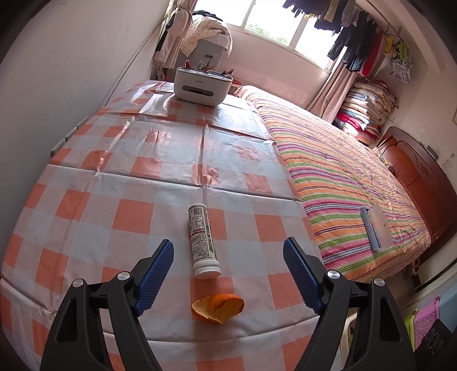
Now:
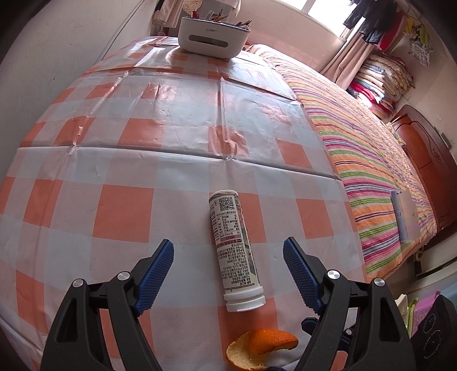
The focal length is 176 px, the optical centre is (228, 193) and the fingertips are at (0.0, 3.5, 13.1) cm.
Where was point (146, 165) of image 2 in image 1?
[149, 188]
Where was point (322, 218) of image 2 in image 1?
[277, 228]
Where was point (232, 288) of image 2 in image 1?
[197, 260]
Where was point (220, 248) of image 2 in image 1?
[192, 237]
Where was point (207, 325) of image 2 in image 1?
[182, 288]
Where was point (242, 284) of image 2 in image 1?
[203, 256]
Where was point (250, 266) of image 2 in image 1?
[210, 247]
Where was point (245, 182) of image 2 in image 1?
[214, 202]
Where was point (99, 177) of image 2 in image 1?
[117, 193]
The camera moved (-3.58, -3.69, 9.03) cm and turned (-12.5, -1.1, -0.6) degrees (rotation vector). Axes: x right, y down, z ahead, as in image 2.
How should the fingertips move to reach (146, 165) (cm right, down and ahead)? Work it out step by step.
Same point in image 1: (149, 188)
Lens distortion: too large to triangulate
Depth by eye ~ 17.2 cm
Right of the camera ~ -8.8 cm
Down from the camera ~ -3.1 cm
Offset = (right, down, depth) - fingertips = (-8.8, -3.1, 17.2) - (0.0, 3.5, 13.1) = (-8.8, -6.6, 4.1) cm
Would the fingertips close on that exact spot? no
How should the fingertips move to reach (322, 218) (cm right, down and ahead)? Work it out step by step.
Same point in image 1: (277, 228)
Lens distortion: too large to triangulate
Depth by eye ~ 21.3 cm
Right of the camera ~ 12.8 cm
Down from the camera ~ 3.4 cm
Offset = (right, down, depth) - fingertips = (12.8, 3.4, 21.3) - (0.0, 3.5, 13.1) = (12.8, -0.1, 8.2) cm
Would the fingertips close on that exact spot? no
